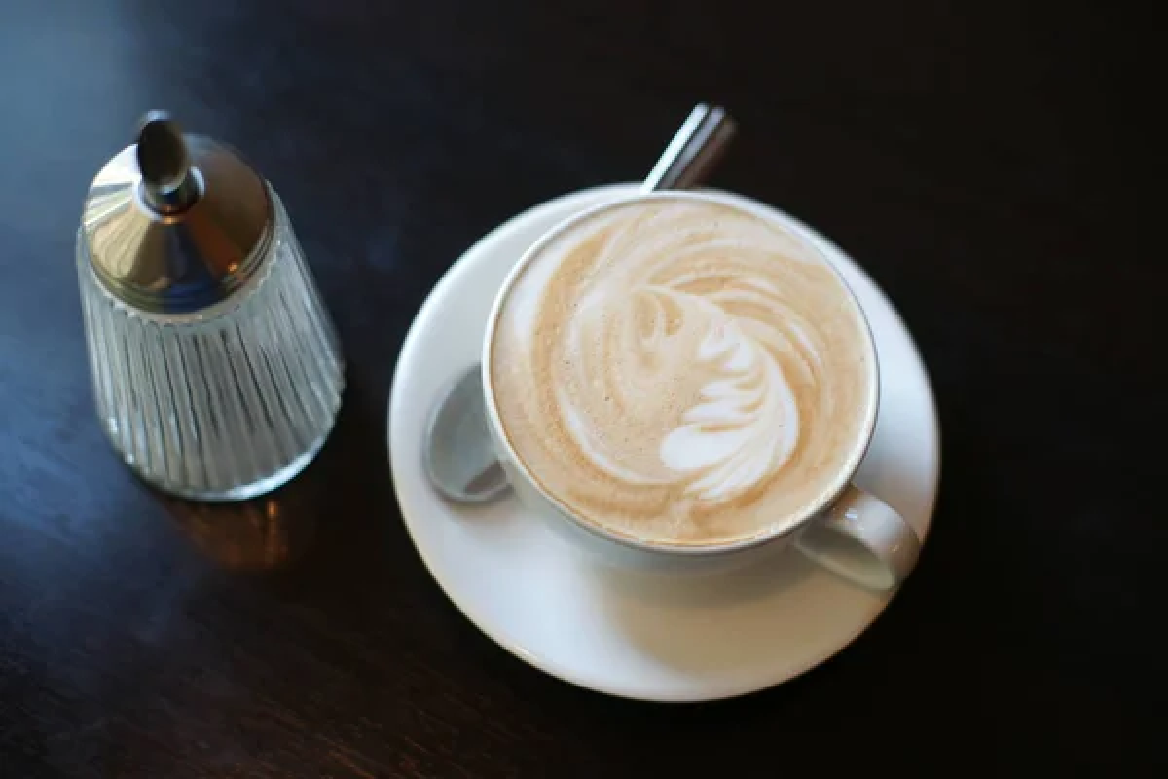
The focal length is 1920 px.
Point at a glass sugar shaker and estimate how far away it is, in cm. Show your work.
Location: (201, 320)
Endpoints: (150, 113), (248, 495)
Apparent span = √((248 - 150)² + (495 - 113)²) = 394 px
True span ≈ 10.6 cm
Distance from the camera = focal length × true span / apparent span = 1920 × 10.6 / 394 = 51.7 cm
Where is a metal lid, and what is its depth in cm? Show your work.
Location: (176, 221)
Endpoints: (104, 283), (242, 160)
Apparent span = √((242 - 104)² + (283 - 160)²) = 185 px
True span ≈ 4.6 cm
Distance from the camera = focal length × true span / apparent span = 1920 × 4.6 / 185 = 47.7 cm
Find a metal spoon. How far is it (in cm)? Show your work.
Location: (464, 396)
Endpoints: (437, 485), (721, 108)
Apparent span = √((721 - 437)² + (485 - 108)²) = 472 px
True span ≈ 13.3 cm
Distance from the camera = focal length × true span / apparent span = 1920 × 13.3 / 472 = 54.1 cm
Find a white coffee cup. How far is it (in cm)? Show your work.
Location: (814, 534)
Endpoints: (487, 335), (908, 573)
Apparent span = √((908 - 487)² + (573 - 335)²) = 484 px
True span ≈ 12.5 cm
Distance from the camera = focal length × true span / apparent span = 1920 × 12.5 / 484 = 49.6 cm
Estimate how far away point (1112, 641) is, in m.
0.546
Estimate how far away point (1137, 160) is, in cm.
61.1
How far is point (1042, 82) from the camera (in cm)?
62.5
